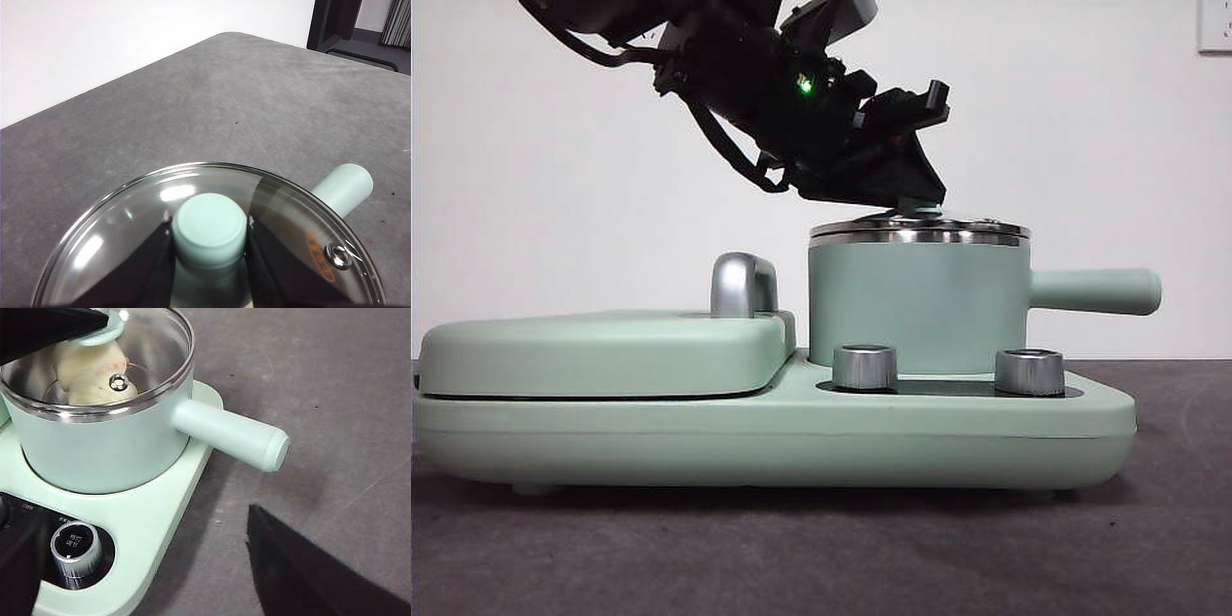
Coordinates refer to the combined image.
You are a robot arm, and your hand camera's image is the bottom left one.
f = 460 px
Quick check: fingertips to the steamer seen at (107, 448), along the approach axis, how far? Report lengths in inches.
7.7 inches
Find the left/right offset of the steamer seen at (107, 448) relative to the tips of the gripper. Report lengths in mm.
left 28 millimetres
